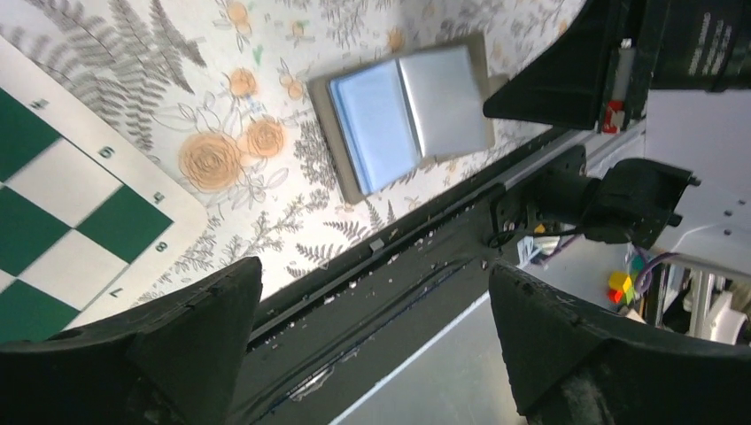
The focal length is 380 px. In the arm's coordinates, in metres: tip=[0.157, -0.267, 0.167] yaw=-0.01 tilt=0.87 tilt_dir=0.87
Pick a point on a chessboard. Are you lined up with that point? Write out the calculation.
Chessboard: pixel (103, 220)
Spot straight below the gripper: (240, 199)
Offset right in the picture ≈ -0.082 m
Offset up in the picture ≈ -0.004 m
Picture right, in the arm's axes = (cos(yaw), sin(yaw)) = (cos(-0.01), sin(-0.01)) = (1.000, -0.010)
Picture up, in the arm's axes = (-sin(yaw), cos(yaw)) = (0.010, 1.000)
Move = offset right × picture right + offset up × picture up = -0.082 × (1.000, -0.010) + (-0.004) × (0.010, 1.000) = (-0.082, -0.003) m
Target = tip + move = (0.157, -0.267) + (-0.082, -0.003) = (0.075, -0.270) m
Length of the move = √((-0.082)² + (-0.003)²) = 0.082 m
Lined up (within 0.02 m)? 0.082 ≥ 0.02, so no
